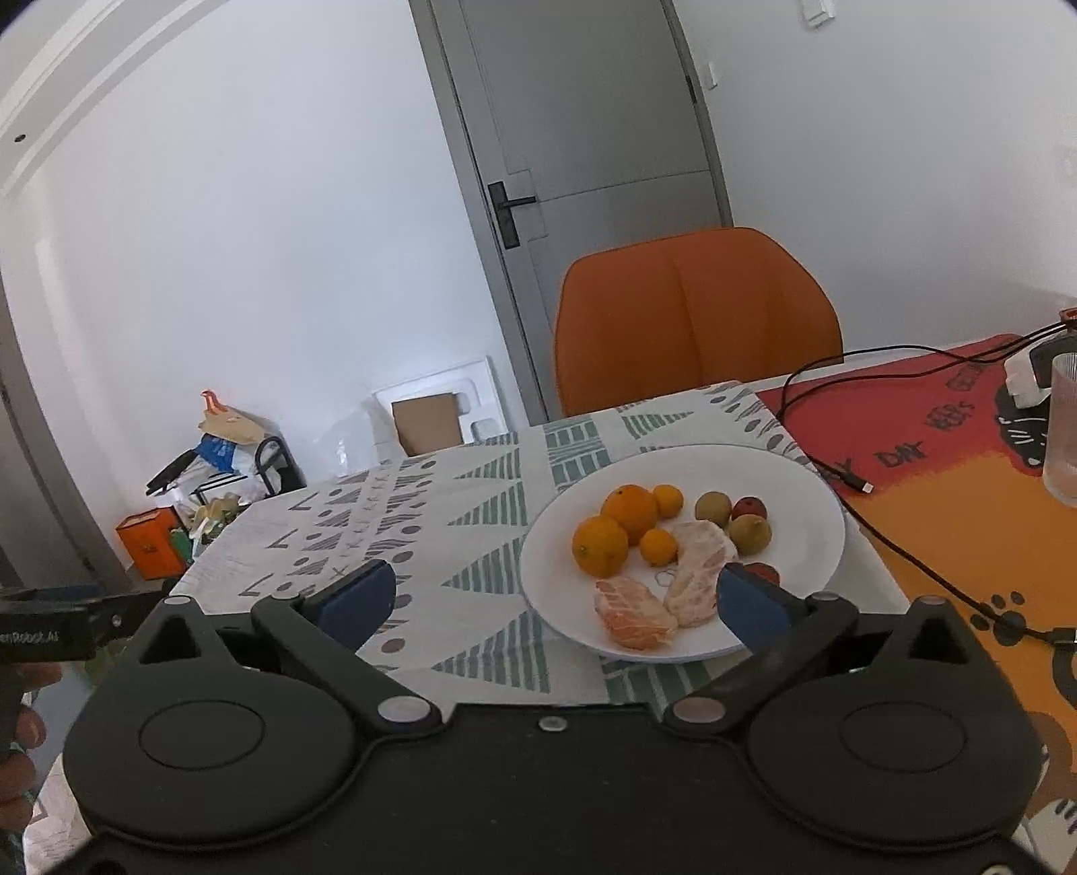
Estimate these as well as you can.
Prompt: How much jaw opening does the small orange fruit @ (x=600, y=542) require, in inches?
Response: about 1.5in

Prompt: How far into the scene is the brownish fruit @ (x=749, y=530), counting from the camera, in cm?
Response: about 29.6cm

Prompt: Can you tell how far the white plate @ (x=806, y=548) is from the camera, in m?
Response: about 0.272m

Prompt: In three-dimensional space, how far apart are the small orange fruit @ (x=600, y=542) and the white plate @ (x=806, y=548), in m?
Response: about 0.130m

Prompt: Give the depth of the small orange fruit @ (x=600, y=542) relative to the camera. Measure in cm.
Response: about 31.5cm

